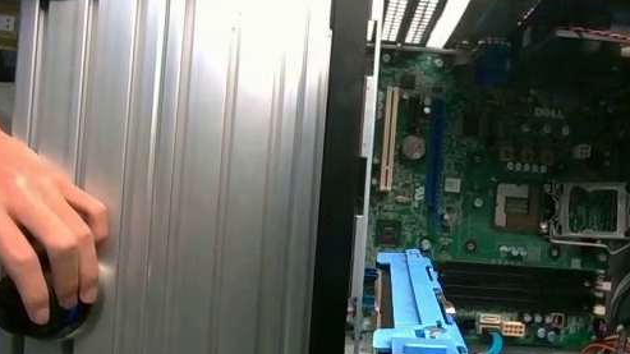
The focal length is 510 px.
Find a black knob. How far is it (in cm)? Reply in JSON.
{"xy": [8, 311], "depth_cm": 37.1}
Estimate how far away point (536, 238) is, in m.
0.439
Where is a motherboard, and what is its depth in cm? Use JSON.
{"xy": [493, 166], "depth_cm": 43.7}
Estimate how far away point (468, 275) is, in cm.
42.9
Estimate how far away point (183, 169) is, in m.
0.431
